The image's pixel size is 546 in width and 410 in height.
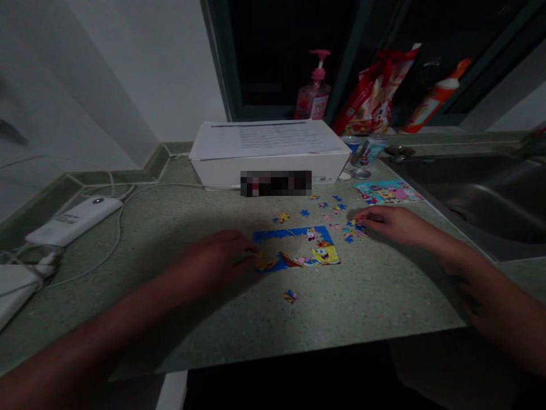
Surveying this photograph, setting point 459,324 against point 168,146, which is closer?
point 459,324

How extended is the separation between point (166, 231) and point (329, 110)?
70.5 cm

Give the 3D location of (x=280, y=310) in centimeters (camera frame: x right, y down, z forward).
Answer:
(1.2, 20.8, 26.3)

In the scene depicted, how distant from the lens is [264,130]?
44.9 cm

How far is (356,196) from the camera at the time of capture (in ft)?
1.451

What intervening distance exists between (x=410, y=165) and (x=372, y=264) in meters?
0.459

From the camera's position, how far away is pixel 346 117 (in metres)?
0.555

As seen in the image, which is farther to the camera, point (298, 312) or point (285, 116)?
point (285, 116)

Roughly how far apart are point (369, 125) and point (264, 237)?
0.546 m

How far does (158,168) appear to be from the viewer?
0.495 m

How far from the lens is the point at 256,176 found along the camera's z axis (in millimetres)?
415

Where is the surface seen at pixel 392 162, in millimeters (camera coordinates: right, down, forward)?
(384, -178, 555)

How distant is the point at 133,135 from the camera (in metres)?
0.438

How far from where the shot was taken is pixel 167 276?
0.692ft

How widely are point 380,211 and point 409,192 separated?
0.213 metres

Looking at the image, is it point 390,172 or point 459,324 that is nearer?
point 459,324

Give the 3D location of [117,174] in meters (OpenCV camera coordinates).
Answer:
(-0.376, -0.097, 0.433)

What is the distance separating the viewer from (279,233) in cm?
36.1

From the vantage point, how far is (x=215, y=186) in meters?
0.421

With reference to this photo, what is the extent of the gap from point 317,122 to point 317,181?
0.226 m

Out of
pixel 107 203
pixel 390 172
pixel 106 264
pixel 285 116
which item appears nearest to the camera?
pixel 106 264

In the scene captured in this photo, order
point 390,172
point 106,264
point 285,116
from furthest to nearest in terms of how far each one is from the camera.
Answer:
point 285,116 → point 390,172 → point 106,264

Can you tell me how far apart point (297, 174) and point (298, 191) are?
54 mm
